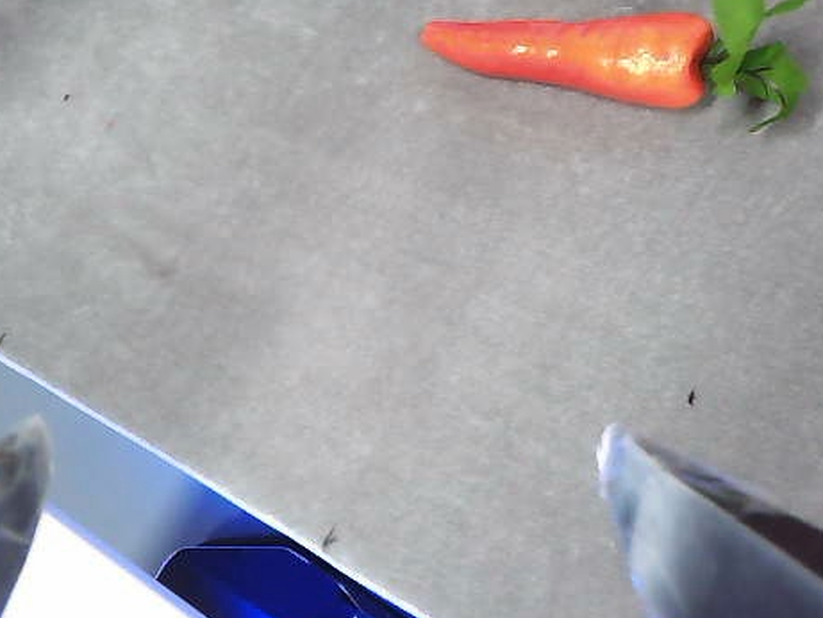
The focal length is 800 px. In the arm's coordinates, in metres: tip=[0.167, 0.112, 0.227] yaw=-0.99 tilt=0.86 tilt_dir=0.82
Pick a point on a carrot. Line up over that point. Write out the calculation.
Carrot: at (572, 54)
Going straight down, the gripper lands at: (467, 590)
Gap right in the picture ≈ 0.067 m
Gap up in the picture ≈ 0.228 m
Picture right, in the arm's axes = (cos(yaw), sin(yaw)) = (cos(-0.99), sin(-0.99)) = (0.549, -0.836)
Picture up, in the arm's axes = (-sin(yaw), cos(yaw)) = (0.836, 0.549)
Move = gap right * picture right + gap up * picture up = 0.067 * (0.549, -0.836) + 0.228 * (0.836, 0.549) = (0.227, 0.069) m
New position = tip + move = (0.167, 0.112) + (0.227, 0.069) = (0.394, 0.181) m
Length of the move = sqrt(0.227^2 + 0.069^2) = 0.237 m
Lined up to begin with (within 0.02 m)? 0.237 >= 0.02, so no
